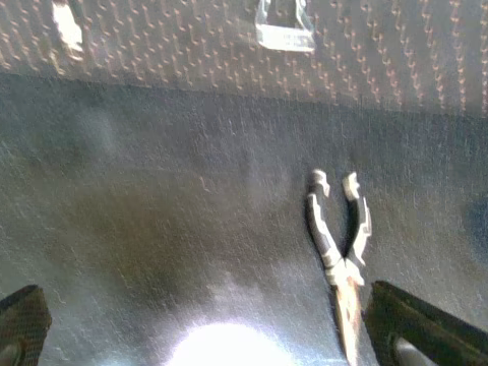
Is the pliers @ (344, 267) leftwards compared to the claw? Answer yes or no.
No.

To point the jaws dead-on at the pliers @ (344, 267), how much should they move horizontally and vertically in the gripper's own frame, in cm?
The gripper should go 12.3 cm right and 12.9 cm down.

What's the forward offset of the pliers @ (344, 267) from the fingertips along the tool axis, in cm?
17.2 cm more.

